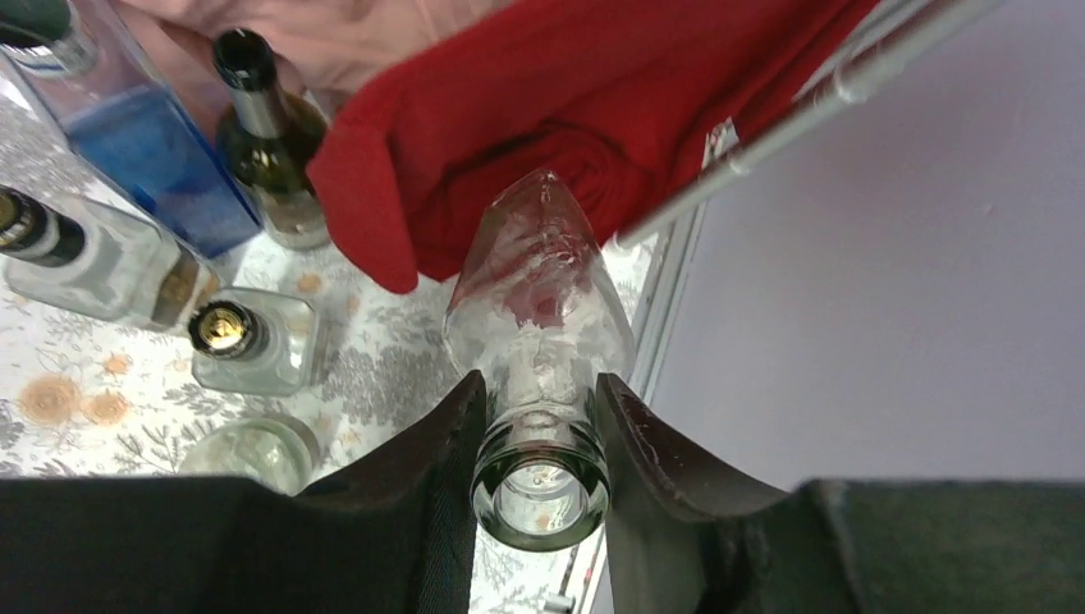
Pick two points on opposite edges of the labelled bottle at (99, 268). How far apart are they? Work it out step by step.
Real span ≈ 6.5 cm
Edges: (86, 315), (116, 210)
Apparent span = sqrt((116 - 86)^2 + (315 - 210)^2) = 109 px
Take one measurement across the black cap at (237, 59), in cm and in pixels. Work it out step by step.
Real span ≈ 2.8 cm
Edges: (214, 59), (274, 59)
Apparent span = 274 - 214 = 60 px
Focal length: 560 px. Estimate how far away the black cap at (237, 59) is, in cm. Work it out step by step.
Depth = focal length * real span / apparent span = 560 * 2.8 / 60 = 26.1 cm
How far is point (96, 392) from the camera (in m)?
0.477
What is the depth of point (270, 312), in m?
0.341
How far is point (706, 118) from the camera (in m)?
0.575
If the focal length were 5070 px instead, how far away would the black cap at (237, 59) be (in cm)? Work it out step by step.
Depth = focal length * real span / apparent span = 5070 * 2.8 / 60 = 236.6 cm
